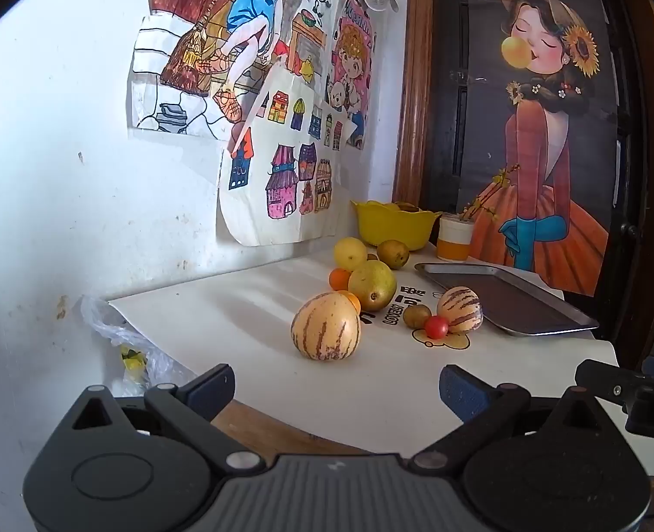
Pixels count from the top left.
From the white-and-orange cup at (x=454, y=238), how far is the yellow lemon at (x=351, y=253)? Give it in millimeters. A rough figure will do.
300 millimetres
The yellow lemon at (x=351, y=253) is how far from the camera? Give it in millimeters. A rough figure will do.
482 millimetres
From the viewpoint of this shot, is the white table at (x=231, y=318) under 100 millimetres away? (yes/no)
no
